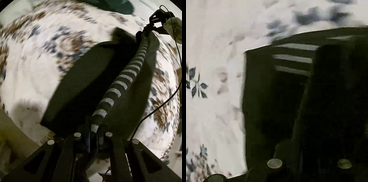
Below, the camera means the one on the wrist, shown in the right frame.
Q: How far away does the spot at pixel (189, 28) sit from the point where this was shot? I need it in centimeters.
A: Its depth is about 41.5cm.
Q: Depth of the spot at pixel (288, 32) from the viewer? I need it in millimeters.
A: 304mm.
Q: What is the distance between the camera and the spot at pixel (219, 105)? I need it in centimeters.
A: Roughly 37.3cm from the viewpoint.
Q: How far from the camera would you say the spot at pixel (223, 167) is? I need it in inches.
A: 15.0in.
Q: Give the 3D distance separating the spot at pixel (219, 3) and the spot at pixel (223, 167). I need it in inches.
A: It comes to 13.7in.
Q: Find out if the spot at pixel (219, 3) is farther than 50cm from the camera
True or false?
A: False.
